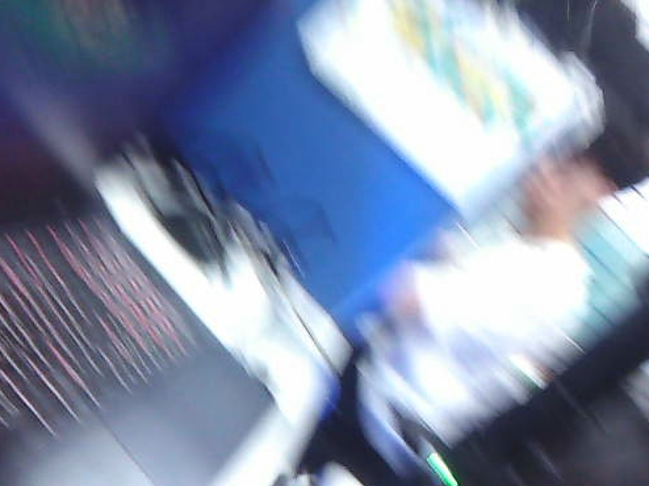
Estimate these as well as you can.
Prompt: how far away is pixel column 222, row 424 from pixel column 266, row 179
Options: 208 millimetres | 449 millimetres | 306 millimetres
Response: 449 millimetres

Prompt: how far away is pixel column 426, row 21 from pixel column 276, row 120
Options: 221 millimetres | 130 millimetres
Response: 221 millimetres

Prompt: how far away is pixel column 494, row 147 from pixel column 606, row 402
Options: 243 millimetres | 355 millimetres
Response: 355 millimetres

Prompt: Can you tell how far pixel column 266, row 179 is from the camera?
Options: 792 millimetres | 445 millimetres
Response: 792 millimetres

